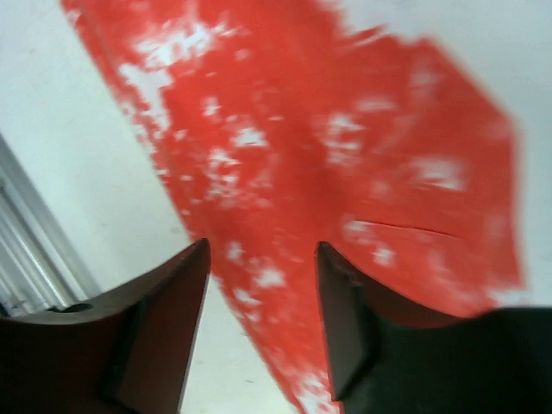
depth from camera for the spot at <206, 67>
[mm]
256mm
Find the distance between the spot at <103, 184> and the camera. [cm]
29.9cm
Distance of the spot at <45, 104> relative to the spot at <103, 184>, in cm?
8.3cm
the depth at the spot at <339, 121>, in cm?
24.8cm
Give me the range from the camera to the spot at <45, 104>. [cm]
28.9cm
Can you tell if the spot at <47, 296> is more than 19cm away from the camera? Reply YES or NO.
YES
